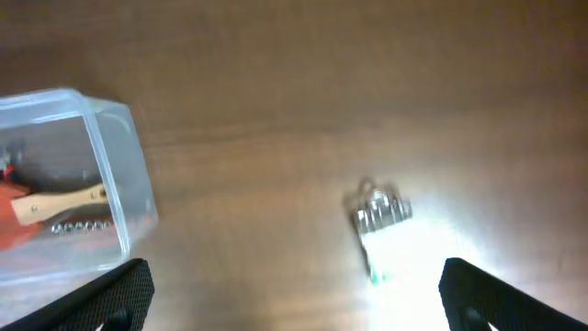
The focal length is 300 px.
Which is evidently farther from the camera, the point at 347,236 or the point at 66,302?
the point at 347,236

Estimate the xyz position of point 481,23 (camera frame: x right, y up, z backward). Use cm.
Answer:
(22.7, 16.9, -35.2)

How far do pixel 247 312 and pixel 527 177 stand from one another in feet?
1.372

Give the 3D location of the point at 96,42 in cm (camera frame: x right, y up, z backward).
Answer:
(-24.2, 15.2, -36.8)

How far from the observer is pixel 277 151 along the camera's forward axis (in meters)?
0.384

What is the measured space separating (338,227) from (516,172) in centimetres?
24.0

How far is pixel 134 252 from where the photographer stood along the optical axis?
1.357 ft

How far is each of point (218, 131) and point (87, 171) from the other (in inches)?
7.35

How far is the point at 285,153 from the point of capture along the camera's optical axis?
384 mm

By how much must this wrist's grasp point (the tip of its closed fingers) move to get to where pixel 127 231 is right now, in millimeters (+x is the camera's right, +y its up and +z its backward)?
(-170, -34, -213)

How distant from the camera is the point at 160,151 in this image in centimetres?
38.8

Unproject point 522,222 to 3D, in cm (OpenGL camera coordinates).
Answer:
(30.7, -7.6, -39.2)

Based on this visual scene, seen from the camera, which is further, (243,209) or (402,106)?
(243,209)

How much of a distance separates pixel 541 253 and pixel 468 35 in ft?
1.001

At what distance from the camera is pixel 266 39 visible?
362 millimetres

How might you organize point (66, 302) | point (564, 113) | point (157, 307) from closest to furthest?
point (66, 302), point (564, 113), point (157, 307)

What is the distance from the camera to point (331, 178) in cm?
38.8

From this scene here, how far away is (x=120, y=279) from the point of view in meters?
0.080

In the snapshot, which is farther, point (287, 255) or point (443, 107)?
point (287, 255)

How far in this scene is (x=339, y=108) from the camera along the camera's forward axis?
1.224 feet

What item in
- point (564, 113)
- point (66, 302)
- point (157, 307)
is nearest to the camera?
point (66, 302)

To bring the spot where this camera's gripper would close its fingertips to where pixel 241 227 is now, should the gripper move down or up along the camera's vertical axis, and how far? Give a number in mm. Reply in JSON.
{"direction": "down", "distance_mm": 50}

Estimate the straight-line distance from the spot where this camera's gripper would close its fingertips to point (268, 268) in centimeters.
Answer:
33.7

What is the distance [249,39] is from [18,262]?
449mm

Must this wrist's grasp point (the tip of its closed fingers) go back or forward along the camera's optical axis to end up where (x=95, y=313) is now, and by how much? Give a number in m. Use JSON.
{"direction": "back", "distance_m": 0.024}

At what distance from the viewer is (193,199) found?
398mm

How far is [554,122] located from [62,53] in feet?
2.042
